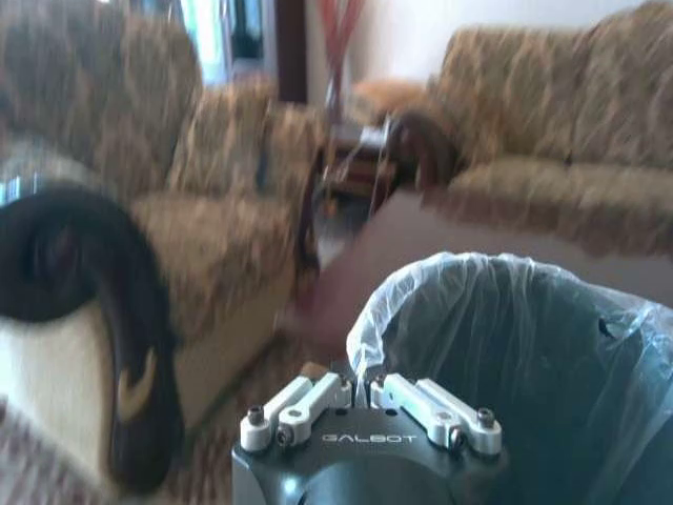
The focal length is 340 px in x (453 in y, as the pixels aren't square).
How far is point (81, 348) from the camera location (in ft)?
2.597

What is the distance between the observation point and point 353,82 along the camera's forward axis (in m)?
2.712

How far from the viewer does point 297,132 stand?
53.69 inches

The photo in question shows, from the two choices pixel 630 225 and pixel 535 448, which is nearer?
pixel 535 448

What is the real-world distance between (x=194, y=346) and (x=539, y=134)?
1.926m

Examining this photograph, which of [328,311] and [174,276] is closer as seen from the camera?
[328,311]

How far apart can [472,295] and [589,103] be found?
2.066 meters

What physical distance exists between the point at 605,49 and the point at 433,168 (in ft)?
3.433

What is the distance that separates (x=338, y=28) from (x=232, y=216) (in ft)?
5.808

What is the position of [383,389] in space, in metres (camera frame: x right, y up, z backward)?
(0.021, -0.052, -0.174)

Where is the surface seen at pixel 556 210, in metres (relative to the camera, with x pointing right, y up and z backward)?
(0.689, 0.102, -1.088)

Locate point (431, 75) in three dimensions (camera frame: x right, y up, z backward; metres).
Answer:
(0.641, 0.949, -2.423)

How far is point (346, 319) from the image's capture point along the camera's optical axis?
1.964 ft

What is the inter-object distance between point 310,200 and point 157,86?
28.54 inches

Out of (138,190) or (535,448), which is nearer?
(535,448)

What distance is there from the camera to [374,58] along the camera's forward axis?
8.536ft

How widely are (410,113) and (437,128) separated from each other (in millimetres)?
146

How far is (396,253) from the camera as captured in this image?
820 mm

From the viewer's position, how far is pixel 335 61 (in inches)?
99.42

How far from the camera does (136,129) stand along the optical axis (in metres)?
1.325

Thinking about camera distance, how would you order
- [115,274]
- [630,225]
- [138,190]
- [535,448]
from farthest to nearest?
[138,190]
[630,225]
[115,274]
[535,448]

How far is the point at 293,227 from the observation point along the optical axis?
4.331 feet

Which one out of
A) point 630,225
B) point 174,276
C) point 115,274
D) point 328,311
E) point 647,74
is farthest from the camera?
point 647,74
